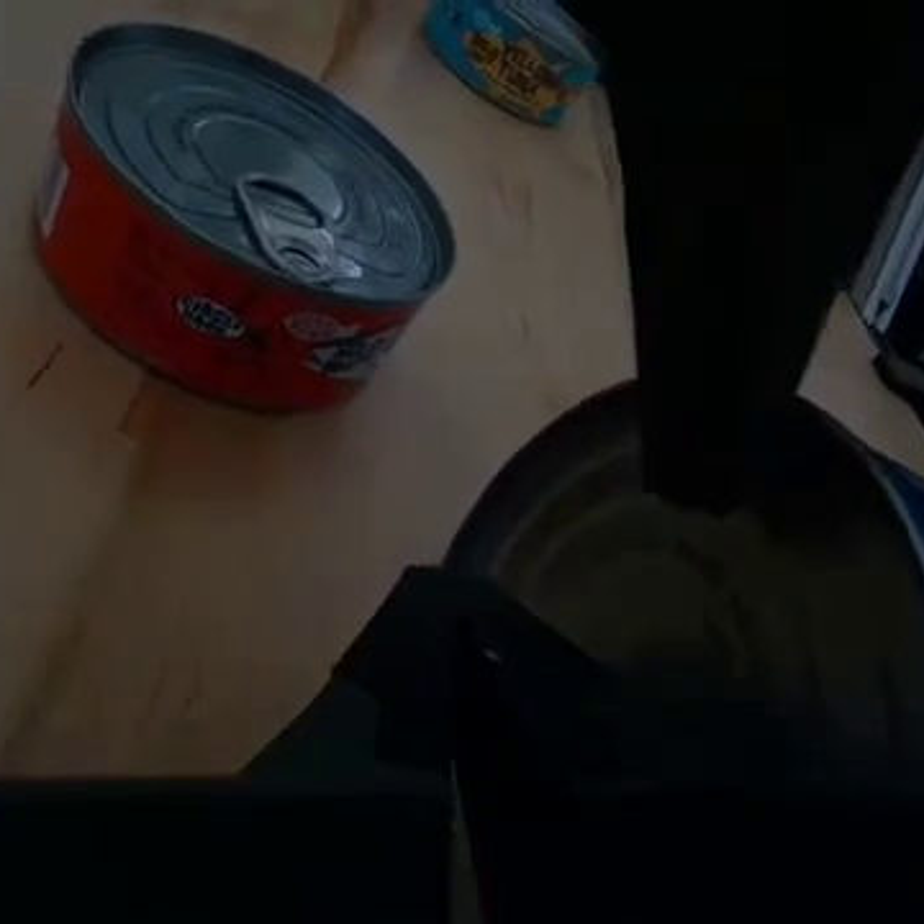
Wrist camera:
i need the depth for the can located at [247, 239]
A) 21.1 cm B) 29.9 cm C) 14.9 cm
C)

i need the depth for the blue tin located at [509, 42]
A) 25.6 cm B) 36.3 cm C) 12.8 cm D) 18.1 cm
B)

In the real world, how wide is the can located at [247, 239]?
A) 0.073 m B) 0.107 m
A)

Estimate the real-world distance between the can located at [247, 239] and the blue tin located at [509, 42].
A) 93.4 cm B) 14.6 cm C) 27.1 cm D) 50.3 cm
C)

